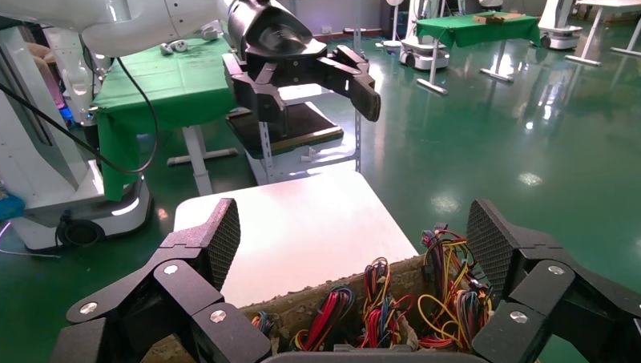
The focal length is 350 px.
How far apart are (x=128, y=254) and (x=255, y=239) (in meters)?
1.151

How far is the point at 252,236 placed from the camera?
34.78 inches

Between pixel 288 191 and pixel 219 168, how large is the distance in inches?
54.82

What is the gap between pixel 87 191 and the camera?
5.505 feet

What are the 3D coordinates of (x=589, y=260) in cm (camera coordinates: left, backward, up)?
(-122.6, -154.1, -35.8)

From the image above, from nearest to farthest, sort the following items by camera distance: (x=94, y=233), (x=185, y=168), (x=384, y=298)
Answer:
1. (x=384, y=298)
2. (x=94, y=233)
3. (x=185, y=168)

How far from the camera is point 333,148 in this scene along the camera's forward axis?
1.850 metres

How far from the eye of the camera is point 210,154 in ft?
7.919

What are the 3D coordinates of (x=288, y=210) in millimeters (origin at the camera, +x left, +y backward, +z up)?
(90, -973, -80)

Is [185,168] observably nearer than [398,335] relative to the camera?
No

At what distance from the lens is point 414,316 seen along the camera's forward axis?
1.389 feet

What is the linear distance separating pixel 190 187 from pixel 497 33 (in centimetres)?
311.5

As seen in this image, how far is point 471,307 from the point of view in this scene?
0.336 metres

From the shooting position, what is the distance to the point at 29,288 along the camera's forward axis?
1.558 meters

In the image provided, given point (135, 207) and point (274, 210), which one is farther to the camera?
point (135, 207)

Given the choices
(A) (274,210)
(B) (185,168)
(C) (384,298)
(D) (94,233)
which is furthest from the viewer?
(B) (185,168)

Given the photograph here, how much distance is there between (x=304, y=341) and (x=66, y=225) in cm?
169.9

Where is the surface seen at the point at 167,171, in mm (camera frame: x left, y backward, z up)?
(1025, -2359, 69)

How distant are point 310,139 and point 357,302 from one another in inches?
54.51

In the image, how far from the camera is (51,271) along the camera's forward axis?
1.639 metres

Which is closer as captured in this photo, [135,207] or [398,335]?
[398,335]

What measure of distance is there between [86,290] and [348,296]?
5.191 feet

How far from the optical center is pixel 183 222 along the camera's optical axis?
95.0cm
